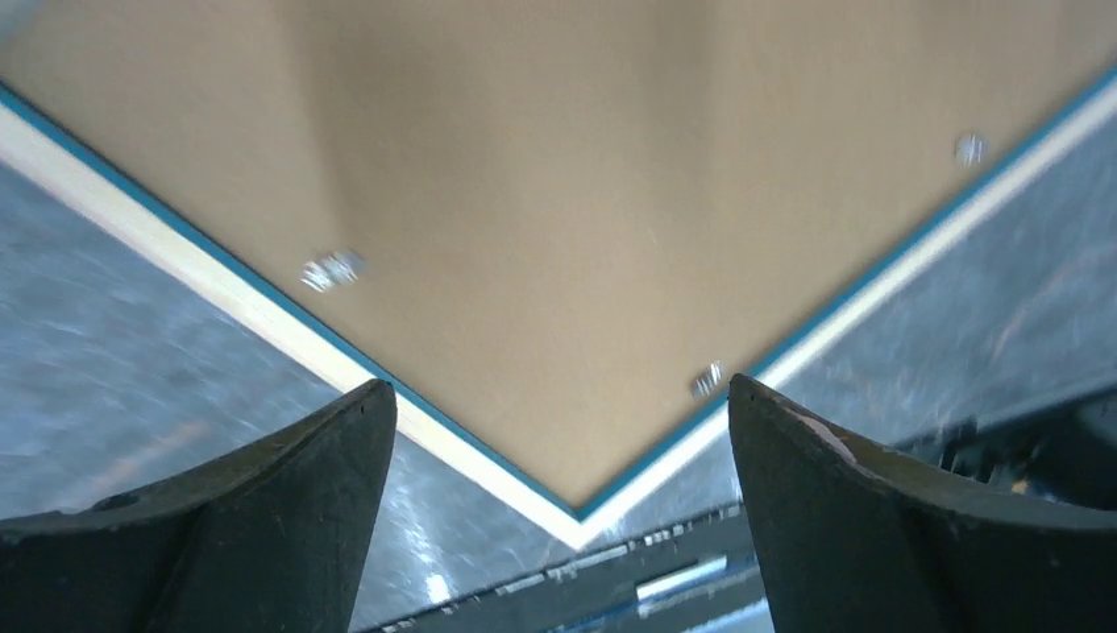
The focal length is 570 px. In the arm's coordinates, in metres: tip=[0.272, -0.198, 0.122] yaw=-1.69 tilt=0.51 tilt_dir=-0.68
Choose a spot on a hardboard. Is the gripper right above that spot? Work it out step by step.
Hardboard: at (610, 177)
Going straight down, the gripper lands at: (487, 249)
Gap right in the image ~ 0.056 m
Gap up in the image ~ 0.028 m
Image right, in the arm's axes = (cos(yaw), sin(yaw)) = (cos(-1.69), sin(-1.69)) = (-0.119, -0.993)
Image up, in the arm's axes = (-sin(yaw), cos(yaw)) = (0.993, -0.119)
Move = gap right * image right + gap up * image up = 0.056 * (-0.119, -0.993) + 0.028 * (0.993, -0.119) = (0.021, -0.059) m
New position = tip + move = (0.272, -0.198) + (0.021, -0.059) = (0.293, -0.257) m
Length of the move = sqrt(0.021**2 + (-0.059)**2) = 0.063 m
Lined up (within 0.02 m)? 0.063 >= 0.02, so no
